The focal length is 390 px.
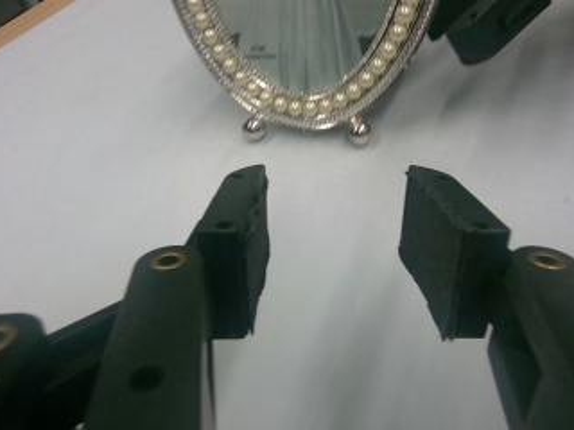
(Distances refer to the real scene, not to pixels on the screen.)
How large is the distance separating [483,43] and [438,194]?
117mm

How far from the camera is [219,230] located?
8.0cm

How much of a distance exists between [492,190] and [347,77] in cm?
8.4

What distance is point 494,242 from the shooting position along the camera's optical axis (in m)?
0.075

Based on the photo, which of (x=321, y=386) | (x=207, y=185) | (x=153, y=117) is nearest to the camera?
(x=321, y=386)

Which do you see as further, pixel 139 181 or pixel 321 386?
pixel 139 181

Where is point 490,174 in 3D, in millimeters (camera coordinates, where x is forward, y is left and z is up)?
(172, -93, 18)

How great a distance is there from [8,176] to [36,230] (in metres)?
0.054

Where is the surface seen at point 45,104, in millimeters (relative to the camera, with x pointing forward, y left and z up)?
(273, 163, 75)

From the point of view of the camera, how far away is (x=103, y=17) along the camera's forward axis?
35.0cm

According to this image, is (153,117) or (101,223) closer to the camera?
(101,223)

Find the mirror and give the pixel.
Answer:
(307, 52)

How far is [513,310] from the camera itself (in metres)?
0.070

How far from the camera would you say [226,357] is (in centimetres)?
14.4

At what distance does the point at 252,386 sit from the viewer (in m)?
0.136

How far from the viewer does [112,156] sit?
0.744ft

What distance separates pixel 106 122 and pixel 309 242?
161mm

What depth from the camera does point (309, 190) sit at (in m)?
0.186
